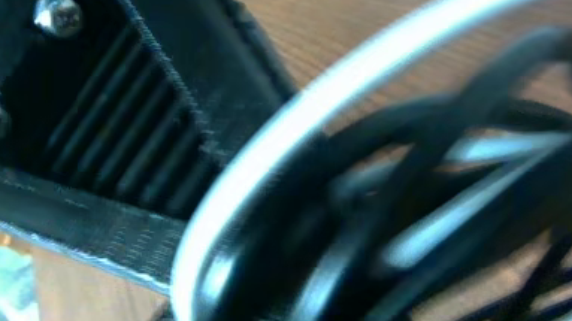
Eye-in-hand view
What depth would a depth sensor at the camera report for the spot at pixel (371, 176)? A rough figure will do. roughly 67 mm
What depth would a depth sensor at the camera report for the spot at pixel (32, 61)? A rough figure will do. roughly 76 mm
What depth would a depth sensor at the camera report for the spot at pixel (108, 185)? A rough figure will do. roughly 76 mm
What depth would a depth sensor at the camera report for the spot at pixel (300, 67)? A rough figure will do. roughly 451 mm
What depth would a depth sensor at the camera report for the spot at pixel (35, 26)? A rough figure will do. roughly 76 mm
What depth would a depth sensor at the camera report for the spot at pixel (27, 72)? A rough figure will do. roughly 76 mm
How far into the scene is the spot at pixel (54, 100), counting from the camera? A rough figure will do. roughly 79 mm
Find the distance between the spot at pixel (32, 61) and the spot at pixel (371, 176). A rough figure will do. roughly 57 mm
